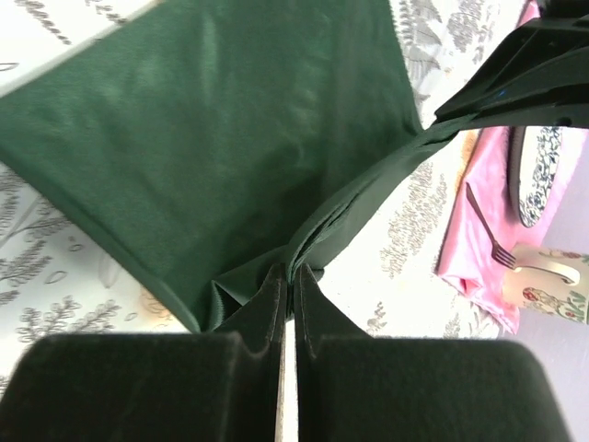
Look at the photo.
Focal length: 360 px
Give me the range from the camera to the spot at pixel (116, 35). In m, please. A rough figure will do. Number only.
0.14

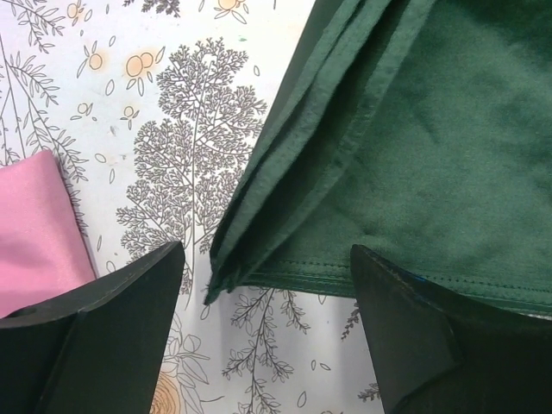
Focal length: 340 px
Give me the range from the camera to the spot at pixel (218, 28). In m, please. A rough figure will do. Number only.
0.17

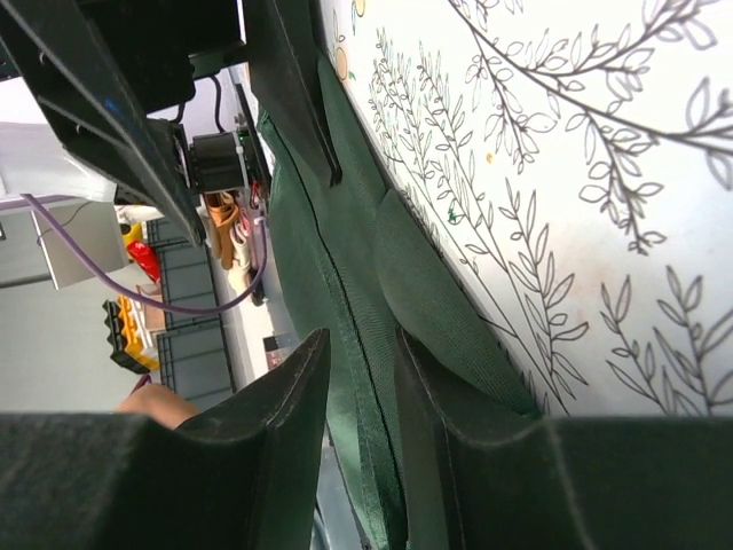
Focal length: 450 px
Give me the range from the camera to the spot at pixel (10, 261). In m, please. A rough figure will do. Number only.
2.79

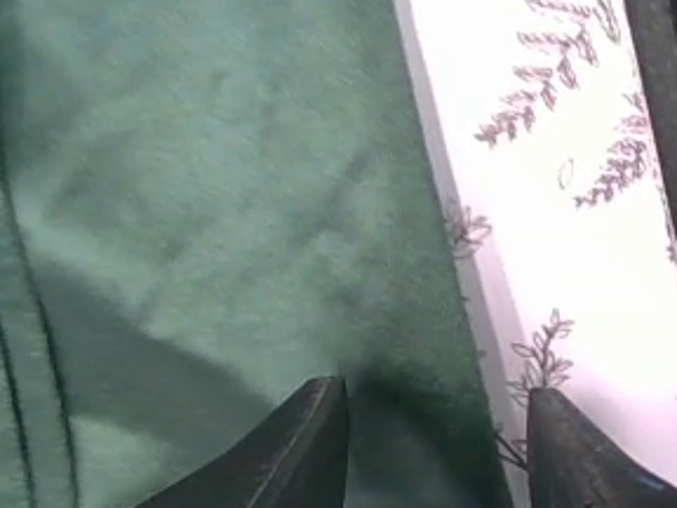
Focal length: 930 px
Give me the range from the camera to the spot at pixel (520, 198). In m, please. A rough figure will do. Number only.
0.16

